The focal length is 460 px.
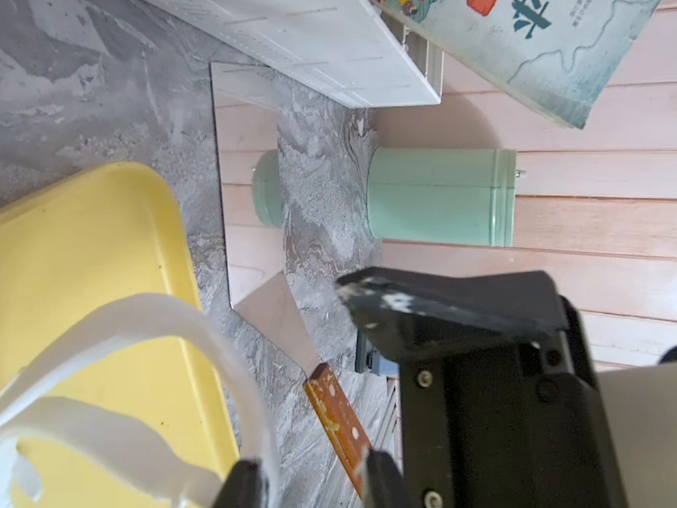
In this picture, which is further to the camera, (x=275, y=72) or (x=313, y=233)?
(x=313, y=233)

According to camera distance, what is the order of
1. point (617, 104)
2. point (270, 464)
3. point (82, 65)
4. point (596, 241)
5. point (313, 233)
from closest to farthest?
point (270, 464) < point (82, 65) < point (313, 233) < point (617, 104) < point (596, 241)

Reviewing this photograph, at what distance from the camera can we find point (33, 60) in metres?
0.147

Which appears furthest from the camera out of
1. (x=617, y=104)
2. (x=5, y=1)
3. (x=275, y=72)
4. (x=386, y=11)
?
(x=617, y=104)

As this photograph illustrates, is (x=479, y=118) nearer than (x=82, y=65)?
No

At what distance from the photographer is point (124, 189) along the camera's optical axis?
18.1cm

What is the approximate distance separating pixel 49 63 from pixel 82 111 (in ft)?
0.063

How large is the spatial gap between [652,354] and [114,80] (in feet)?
2.194

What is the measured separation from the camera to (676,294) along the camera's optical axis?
57.0 centimetres

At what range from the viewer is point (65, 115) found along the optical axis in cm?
16.1

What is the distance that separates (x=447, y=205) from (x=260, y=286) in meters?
0.266

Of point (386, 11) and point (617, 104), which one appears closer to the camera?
point (386, 11)

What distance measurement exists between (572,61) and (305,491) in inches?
14.55

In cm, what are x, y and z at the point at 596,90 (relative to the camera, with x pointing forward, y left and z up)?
(25.4, -14.0, 8.5)

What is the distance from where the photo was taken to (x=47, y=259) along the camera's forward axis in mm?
156

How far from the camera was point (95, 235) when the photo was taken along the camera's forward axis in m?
0.172

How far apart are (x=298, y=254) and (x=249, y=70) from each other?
14.3 centimetres

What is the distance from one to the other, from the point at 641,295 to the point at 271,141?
0.509 meters

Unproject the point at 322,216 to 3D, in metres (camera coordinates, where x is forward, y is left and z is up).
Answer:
(0.408, 0.016, 0.032)

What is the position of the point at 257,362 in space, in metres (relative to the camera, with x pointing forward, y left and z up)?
(0.317, 0.056, -0.067)

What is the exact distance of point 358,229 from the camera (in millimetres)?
507

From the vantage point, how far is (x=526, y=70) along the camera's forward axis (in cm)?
24.6

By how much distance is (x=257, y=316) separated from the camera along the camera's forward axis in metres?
0.310
